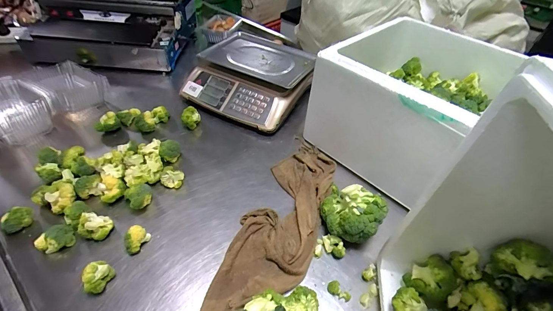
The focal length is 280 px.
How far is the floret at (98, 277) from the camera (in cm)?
47.9
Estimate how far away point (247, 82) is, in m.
0.867
